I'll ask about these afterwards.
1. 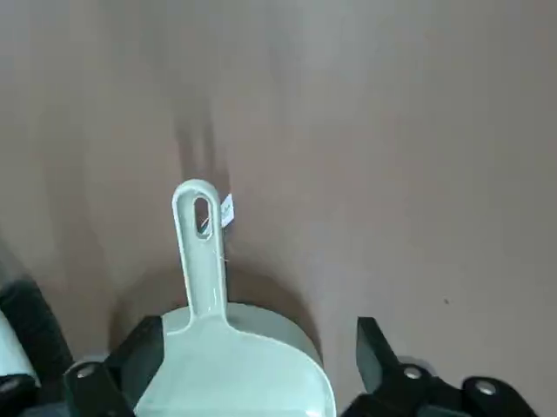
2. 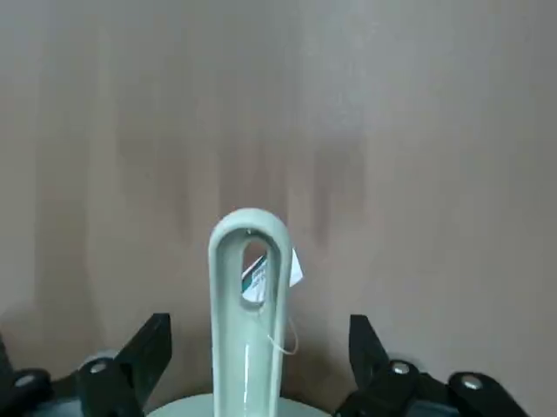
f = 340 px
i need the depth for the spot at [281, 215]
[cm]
21.6 cm
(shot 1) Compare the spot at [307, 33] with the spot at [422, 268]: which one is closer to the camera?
The spot at [307, 33]
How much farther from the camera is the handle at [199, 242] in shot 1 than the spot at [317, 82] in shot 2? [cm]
4.4 cm
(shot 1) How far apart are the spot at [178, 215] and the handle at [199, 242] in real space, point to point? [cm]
2.6 cm
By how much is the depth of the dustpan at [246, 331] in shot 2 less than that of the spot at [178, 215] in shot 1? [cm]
8.5 cm
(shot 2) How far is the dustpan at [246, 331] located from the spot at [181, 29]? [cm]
18.2 cm
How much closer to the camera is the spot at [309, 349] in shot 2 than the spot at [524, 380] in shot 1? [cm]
13.9 cm
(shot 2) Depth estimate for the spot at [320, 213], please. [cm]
21.5 cm
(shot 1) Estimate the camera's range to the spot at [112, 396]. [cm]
7.9 cm
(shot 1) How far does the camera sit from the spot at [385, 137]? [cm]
30.4 cm
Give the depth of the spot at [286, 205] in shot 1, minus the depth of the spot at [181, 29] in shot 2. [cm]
11.0 cm
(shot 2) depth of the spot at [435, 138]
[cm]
20.6 cm
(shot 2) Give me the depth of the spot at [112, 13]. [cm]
20.8 cm
